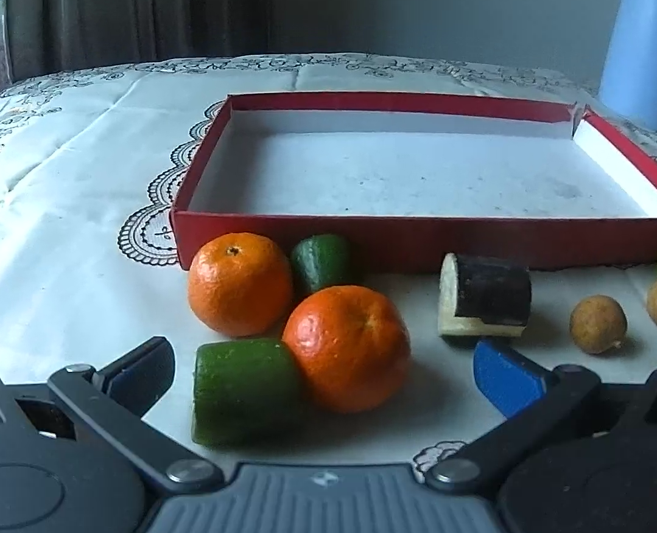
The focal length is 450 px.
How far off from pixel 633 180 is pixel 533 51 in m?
0.972

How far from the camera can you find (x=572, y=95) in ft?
1.692

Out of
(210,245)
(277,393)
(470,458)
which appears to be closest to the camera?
(470,458)

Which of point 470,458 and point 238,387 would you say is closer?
point 470,458

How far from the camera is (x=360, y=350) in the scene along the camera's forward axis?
5.44 inches

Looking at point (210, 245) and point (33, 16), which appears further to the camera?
point (33, 16)

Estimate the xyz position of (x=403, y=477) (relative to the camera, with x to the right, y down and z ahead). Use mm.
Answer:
(11, 32, 63)

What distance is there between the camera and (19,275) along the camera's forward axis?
0.203 meters

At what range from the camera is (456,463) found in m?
0.065

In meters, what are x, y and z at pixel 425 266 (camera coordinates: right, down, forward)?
(0.046, 0.000, 0.210)

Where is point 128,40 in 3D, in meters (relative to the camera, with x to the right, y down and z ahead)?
(-0.406, -0.450, 0.772)

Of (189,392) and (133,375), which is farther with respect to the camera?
(189,392)

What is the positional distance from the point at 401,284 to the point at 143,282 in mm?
123

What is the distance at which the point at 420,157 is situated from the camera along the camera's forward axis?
0.318 m

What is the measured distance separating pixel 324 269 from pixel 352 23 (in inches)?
46.31

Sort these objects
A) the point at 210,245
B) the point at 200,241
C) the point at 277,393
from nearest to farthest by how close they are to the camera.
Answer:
the point at 277,393 < the point at 210,245 < the point at 200,241

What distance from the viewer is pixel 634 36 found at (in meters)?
0.420

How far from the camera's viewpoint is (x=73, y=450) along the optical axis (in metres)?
0.062

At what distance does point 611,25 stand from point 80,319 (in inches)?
51.51

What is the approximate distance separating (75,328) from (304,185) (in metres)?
0.160

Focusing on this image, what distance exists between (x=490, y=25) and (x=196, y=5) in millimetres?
782

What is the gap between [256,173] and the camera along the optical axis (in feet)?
0.960

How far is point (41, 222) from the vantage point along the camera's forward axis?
244 millimetres
